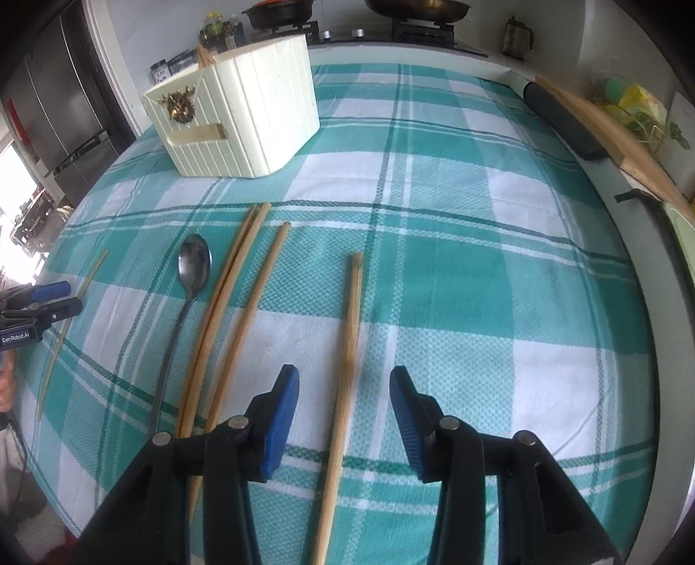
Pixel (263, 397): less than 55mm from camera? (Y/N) N.
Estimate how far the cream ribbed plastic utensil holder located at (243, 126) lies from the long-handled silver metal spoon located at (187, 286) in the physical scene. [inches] That's roughly 5in.
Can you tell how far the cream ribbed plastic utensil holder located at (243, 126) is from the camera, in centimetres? Estimated at 18cm.
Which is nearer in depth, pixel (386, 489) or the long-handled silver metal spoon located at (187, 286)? It looks like pixel (386, 489) is nearer.
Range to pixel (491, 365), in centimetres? 13cm or so.
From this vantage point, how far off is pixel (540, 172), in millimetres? About 212mm.
